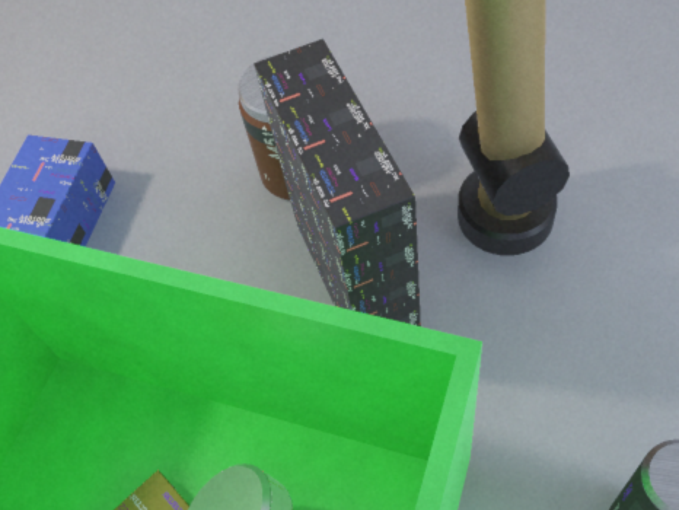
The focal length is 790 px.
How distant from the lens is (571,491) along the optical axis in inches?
24.76

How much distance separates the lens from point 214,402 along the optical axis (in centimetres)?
70.0

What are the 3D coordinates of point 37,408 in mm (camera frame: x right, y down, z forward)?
(-273, 139, 716)

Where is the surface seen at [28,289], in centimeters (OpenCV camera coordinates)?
(-23.8, 2.6, 60.6)

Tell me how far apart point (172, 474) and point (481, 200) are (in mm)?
369

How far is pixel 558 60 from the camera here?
881mm

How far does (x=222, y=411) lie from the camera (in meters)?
0.695

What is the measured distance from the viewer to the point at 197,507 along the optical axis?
1.950 ft

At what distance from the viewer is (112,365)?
2.314ft

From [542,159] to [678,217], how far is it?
19.6cm

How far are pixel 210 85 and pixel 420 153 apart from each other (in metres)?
0.266

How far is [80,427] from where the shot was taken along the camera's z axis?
70.1 centimetres

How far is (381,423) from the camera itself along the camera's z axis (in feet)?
2.000
